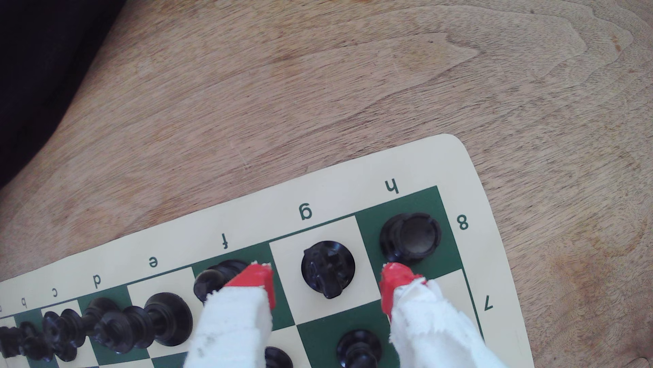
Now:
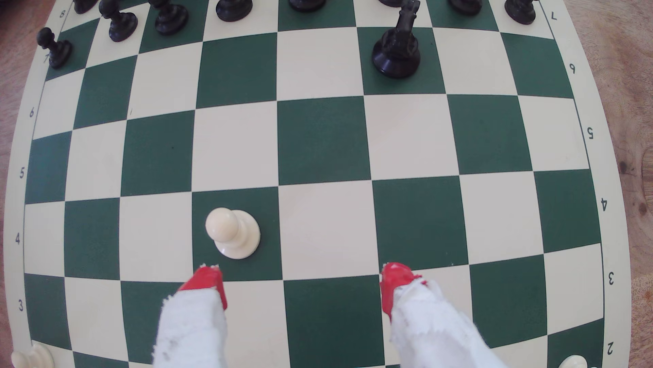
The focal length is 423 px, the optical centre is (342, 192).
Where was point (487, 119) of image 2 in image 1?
out of view
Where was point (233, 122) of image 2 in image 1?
out of view
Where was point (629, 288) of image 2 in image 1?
out of view
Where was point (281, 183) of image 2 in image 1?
out of view
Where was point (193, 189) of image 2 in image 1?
out of view
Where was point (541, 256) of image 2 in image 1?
out of view
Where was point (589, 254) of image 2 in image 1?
out of view
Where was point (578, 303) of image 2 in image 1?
out of view
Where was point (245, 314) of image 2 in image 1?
out of view
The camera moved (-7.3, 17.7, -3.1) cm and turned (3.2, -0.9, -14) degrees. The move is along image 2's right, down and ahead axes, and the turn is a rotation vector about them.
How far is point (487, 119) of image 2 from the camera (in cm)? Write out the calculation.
In image 1: out of view, so can't triangulate
Depth: about 18.0 cm
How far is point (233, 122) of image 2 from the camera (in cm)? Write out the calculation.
In image 1: out of view, so can't triangulate
Depth: about 17.6 cm
